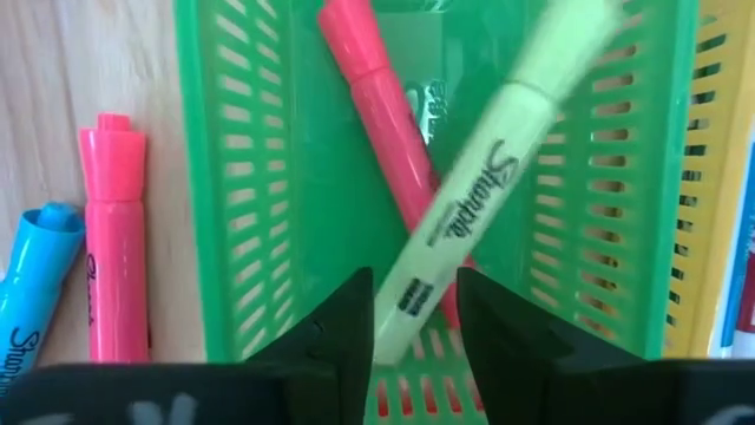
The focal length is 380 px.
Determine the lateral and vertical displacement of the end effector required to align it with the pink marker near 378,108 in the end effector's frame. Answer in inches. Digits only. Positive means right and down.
-0.4, -1.7
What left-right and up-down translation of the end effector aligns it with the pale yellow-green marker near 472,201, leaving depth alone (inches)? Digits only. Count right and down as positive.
+0.6, -0.9
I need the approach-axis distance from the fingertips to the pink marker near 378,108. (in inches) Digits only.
1.3
